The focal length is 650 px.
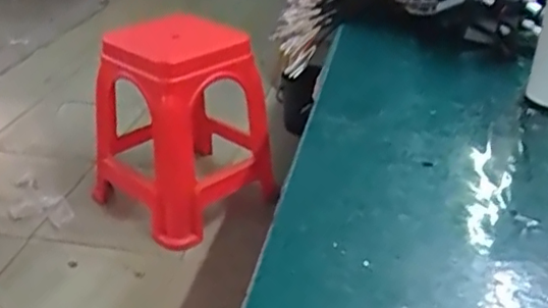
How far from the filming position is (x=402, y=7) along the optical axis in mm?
826

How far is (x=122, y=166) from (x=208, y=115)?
30.3cm

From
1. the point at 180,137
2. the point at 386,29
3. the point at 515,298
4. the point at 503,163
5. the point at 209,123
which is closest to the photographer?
the point at 515,298

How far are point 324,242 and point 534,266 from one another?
0.466ft

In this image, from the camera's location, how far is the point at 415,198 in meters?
0.50

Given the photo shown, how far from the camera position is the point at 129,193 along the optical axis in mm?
1630

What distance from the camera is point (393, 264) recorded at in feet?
1.44

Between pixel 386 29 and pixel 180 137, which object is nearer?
pixel 386 29

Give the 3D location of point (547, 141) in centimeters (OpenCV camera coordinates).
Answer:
(24.8, -1.1, 59.5)

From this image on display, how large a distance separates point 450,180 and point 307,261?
0.16 m

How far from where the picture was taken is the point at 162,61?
4.428 feet

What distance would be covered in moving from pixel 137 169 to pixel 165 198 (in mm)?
107

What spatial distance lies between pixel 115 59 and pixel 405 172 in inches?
42.74

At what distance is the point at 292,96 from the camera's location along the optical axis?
201.1 centimetres

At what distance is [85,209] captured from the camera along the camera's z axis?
66.95 inches

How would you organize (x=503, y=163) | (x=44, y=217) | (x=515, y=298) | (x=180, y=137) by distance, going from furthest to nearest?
1. (x=44, y=217)
2. (x=180, y=137)
3. (x=503, y=163)
4. (x=515, y=298)

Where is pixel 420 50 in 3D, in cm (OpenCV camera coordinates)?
(17.6, -12.5, 79.1)

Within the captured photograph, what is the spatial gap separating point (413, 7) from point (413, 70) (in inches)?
3.65

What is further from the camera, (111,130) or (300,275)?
(111,130)

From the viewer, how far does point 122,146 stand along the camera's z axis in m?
1.61

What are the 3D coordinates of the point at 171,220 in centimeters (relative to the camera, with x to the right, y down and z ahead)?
(-24.5, 16.0, 155.7)

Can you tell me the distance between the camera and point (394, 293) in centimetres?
41.1

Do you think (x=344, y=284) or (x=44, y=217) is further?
(x=44, y=217)
